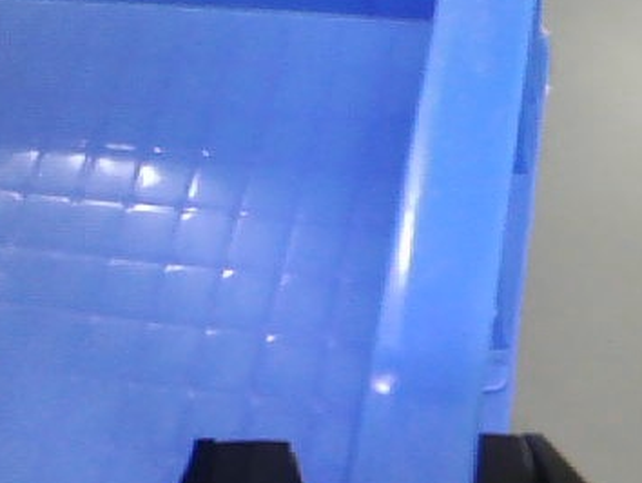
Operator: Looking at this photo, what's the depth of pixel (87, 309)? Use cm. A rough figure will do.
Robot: 30 cm.
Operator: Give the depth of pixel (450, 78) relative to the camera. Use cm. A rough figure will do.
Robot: 13 cm.
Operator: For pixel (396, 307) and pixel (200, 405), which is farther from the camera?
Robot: Pixel (200, 405).
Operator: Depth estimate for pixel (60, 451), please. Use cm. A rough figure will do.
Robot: 28 cm.
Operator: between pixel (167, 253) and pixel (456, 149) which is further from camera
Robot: Pixel (167, 253).
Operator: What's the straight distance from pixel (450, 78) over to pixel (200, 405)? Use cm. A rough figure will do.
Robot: 18 cm.
